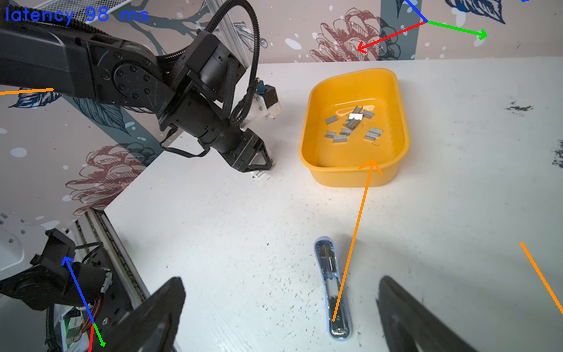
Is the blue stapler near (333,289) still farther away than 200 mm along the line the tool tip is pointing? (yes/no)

No.

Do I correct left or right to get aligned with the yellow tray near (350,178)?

right

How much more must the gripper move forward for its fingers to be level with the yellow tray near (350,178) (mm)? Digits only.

208

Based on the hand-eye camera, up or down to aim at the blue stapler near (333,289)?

down

